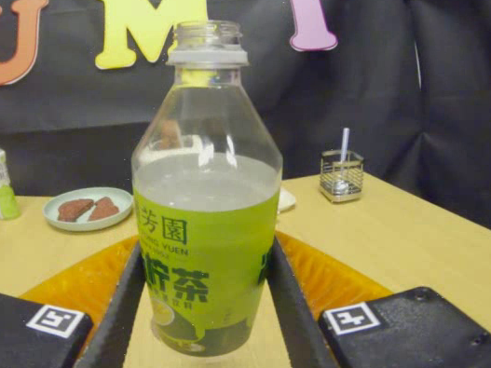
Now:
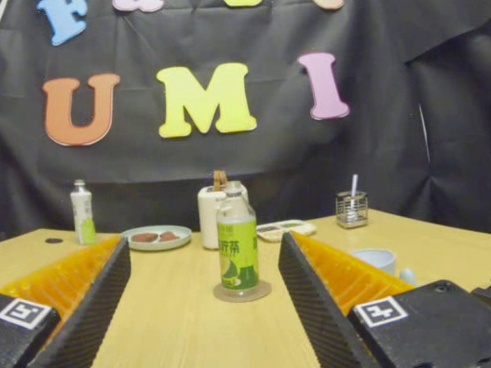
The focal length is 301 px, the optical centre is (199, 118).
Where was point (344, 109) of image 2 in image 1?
[331, 41]
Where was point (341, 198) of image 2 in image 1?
[328, 160]
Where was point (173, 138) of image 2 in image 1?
[113, 69]
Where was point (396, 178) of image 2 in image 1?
[385, 130]
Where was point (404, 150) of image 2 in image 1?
[398, 99]
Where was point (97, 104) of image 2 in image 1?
[21, 33]
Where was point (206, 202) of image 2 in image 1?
[151, 167]
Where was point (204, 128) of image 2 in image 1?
[153, 56]
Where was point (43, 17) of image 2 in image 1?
out of view
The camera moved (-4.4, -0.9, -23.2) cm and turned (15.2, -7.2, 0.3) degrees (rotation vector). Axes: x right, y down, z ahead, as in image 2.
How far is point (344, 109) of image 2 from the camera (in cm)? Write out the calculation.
Match in image 1: (331, 41)
Lens distortion: too large to triangulate
Estimated depth: about 103.8 cm
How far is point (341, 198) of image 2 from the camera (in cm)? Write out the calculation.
Match in image 1: (328, 160)
Lens distortion: too large to triangulate
Estimated depth: about 74.4 cm
